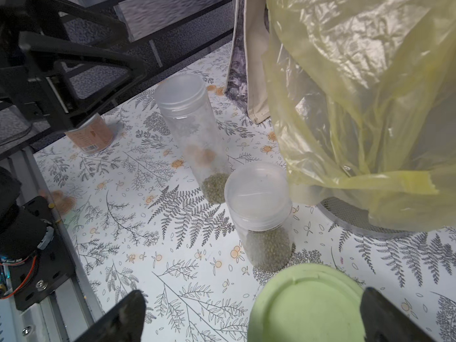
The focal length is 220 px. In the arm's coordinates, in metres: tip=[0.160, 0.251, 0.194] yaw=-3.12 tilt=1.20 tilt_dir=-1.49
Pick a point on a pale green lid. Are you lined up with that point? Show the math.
Pale green lid: at (306, 330)
Going straight down, the gripper lands at: (262, 325)
Offset right in the image: about 0.026 m
Offset up in the image: about -0.002 m
Image right, in the arm's axes = (cos(yaw), sin(yaw)) = (cos(-3.12), sin(-3.12)) = (-1.000, -0.022)
Image up, in the arm's axes = (-sin(yaw), cos(yaw)) = (0.022, -1.000)
Move = offset right * image right + offset up * image up = 0.026 * (-1.000, -0.022) + (-0.002) * (0.022, -1.000) = (-0.026, 0.001) m
Target = tip + move = (0.160, 0.251) + (-0.026, 0.001) = (0.134, 0.252) m
Length of the move = sqrt((-0.026)^2 + 0.001^2) = 0.026 m
Lined up (within 0.02 m)? 0.026 >= 0.02, so no
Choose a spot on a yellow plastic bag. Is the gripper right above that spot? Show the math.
Yellow plastic bag: at (414, 70)
Going straight down, the gripper lands at: (262, 325)
Offset right in the image: about 0.084 m
Offset up in the image: about 0.079 m
Image right, in the arm's axes = (cos(yaw), sin(yaw)) = (cos(-3.12), sin(-3.12)) = (-1.000, -0.022)
Image up, in the arm's axes = (-sin(yaw), cos(yaw)) = (0.022, -1.000)
Move = offset right * image right + offset up * image up = 0.084 * (-1.000, -0.022) + 0.079 * (0.022, -1.000) = (-0.082, -0.081) m
Target = tip + move = (0.160, 0.251) + (-0.082, -0.081) = (0.078, 0.170) m
Length of the move = sqrt((-0.082)^2 + (-0.081)^2) = 0.115 m
Lined up (within 0.02 m)? 0.115 >= 0.02, so no
